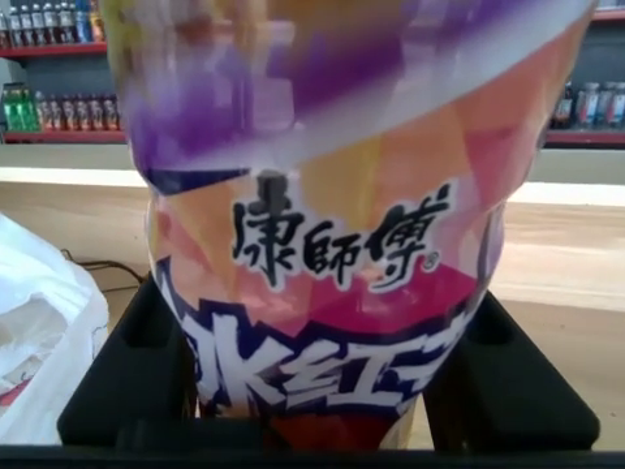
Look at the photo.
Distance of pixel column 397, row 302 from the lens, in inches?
2.5 in
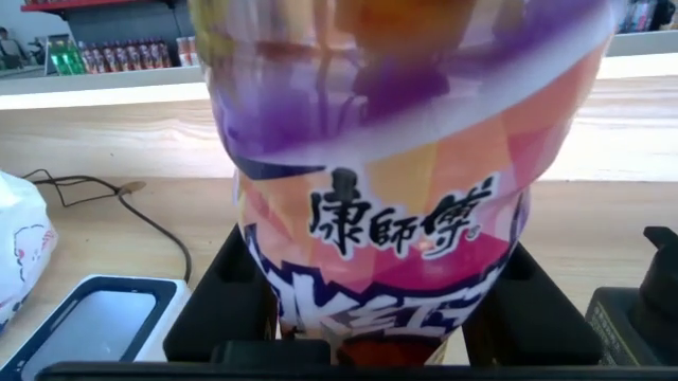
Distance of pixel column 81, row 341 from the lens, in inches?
8.4 in
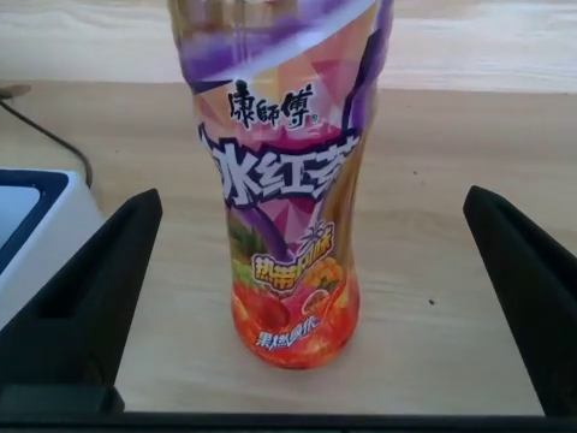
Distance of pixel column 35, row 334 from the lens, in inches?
2.7 in
